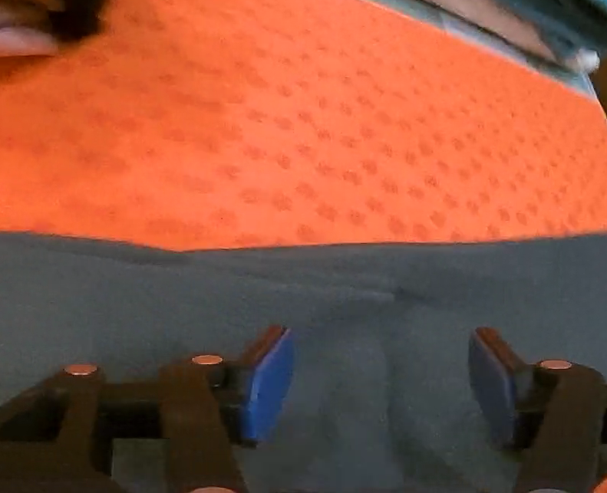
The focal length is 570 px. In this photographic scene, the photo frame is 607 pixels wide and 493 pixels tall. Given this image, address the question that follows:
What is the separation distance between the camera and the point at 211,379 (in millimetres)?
103

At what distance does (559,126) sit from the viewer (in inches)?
18.94

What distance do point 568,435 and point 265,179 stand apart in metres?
0.26

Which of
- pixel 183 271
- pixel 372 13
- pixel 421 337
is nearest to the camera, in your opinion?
pixel 183 271

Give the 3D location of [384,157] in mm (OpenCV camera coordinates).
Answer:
(52, -57, 363)

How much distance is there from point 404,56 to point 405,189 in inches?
5.36

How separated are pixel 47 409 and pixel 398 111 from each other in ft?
1.14

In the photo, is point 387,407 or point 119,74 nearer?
point 387,407

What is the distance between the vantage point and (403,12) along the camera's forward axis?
470 mm

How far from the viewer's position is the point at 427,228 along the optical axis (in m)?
0.35

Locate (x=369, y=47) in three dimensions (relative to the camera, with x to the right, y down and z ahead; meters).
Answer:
(0.048, -0.151, 0.418)

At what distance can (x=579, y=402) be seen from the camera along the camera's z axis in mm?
82

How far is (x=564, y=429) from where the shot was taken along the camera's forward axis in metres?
0.07

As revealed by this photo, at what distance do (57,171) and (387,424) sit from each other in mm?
198

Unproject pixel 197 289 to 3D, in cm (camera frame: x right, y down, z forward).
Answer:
(-4.6, 1.9, 24.9)

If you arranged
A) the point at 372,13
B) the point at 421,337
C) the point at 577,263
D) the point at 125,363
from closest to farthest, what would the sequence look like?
1. the point at 125,363
2. the point at 421,337
3. the point at 577,263
4. the point at 372,13

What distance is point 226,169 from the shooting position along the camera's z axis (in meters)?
0.31

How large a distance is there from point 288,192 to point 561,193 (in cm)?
24.0

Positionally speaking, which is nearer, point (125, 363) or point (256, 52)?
point (125, 363)

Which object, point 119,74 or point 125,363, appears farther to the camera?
point 119,74

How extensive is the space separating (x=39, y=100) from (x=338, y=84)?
0.20m

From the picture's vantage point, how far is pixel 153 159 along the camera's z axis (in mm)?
292

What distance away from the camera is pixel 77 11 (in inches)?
11.17
